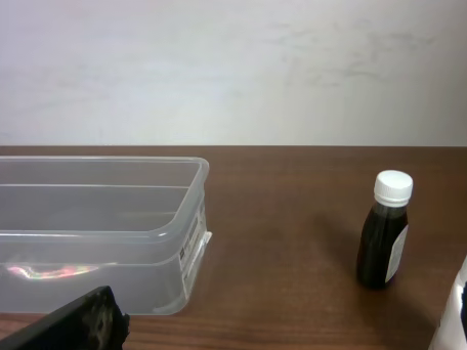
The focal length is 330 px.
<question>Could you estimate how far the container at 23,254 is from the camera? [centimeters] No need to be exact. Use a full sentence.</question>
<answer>The camera sees the container at 23,254 at a depth of 26 cm.</answer>
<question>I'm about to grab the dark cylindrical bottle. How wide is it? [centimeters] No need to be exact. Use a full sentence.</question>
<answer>The breadth of the dark cylindrical bottle is about 4 cm.</answer>
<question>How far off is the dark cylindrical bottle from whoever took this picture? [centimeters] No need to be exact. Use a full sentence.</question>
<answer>Seen from the camera, the dark cylindrical bottle lies at a depth of 29 cm.</answer>
